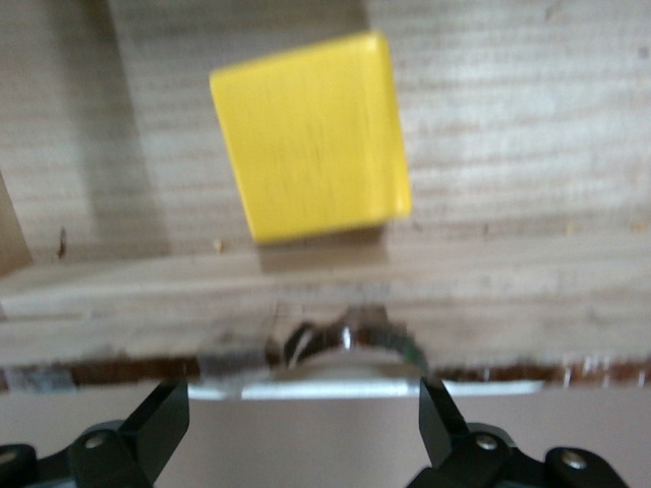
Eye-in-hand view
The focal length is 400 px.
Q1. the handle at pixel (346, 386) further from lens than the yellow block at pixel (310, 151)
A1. No

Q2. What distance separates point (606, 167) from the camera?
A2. 197 millimeters

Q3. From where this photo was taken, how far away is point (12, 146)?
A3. 207 millimeters

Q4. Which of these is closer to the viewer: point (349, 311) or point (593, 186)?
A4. Point (349, 311)

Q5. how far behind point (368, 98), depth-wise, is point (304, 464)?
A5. 207 millimeters

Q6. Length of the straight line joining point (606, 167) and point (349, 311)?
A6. 157 millimeters

